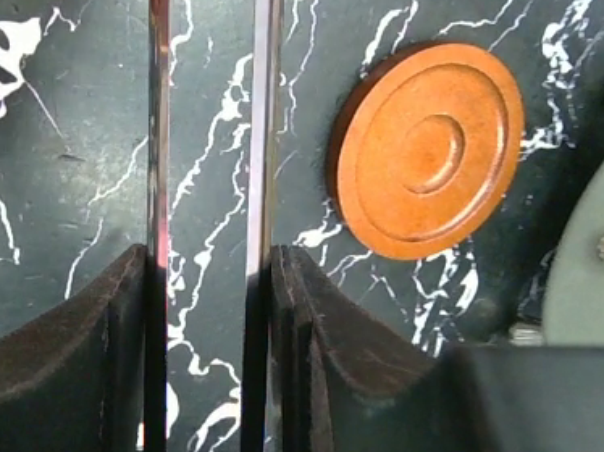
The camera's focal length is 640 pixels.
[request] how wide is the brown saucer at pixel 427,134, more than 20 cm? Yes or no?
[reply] no
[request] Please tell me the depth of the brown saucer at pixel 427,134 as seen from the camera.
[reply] about 0.308 m
